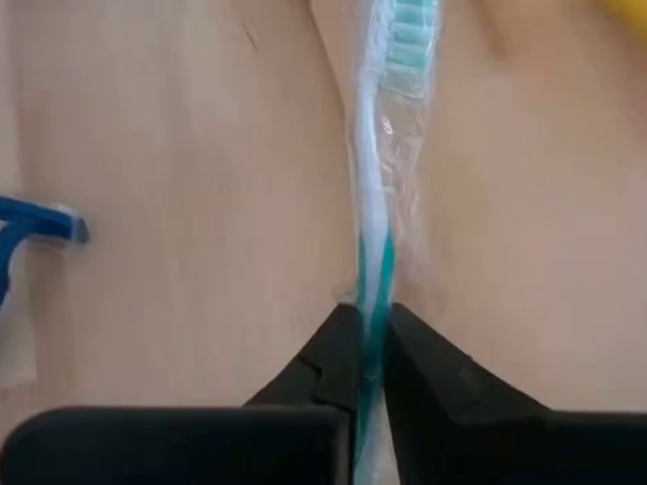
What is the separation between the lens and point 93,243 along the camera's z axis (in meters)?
0.173

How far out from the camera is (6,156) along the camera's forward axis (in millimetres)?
186

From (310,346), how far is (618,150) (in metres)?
0.168

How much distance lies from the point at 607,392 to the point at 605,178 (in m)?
0.084

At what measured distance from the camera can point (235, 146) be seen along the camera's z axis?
18.4 centimetres

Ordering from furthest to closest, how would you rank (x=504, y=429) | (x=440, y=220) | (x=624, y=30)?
(x=624, y=30)
(x=440, y=220)
(x=504, y=429)

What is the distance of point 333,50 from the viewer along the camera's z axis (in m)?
0.197

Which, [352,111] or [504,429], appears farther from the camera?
[352,111]

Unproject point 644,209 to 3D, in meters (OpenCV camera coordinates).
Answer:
(0.127, -0.013, 0.169)

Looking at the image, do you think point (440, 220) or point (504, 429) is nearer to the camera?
point (504, 429)

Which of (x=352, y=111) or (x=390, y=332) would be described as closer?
(x=390, y=332)

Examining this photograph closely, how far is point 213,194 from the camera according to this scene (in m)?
0.177

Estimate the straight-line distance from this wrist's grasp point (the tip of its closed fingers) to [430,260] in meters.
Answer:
0.065

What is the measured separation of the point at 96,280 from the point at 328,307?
89mm

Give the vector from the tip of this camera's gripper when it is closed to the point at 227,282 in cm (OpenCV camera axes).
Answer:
(-5.0, -0.4, 5.8)

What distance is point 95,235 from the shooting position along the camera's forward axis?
17.4 centimetres

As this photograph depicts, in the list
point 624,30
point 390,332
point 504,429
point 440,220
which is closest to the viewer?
point 504,429

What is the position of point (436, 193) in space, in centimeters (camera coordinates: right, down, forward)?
(4.5, -2.0, 17.4)

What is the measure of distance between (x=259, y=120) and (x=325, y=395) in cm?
14.8

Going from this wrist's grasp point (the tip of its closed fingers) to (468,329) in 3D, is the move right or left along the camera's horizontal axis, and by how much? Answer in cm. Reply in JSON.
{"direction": "right", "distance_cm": 3.9}

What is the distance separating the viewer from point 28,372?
0.521 feet

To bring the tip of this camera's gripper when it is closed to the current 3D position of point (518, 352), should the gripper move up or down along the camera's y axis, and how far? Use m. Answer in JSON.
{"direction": "down", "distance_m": 0.020}

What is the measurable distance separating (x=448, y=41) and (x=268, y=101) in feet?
0.281

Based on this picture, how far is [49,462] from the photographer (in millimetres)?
35

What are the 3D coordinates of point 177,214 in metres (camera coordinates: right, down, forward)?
(-0.058, -0.011, 0.175)

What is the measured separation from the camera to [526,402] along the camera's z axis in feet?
0.196
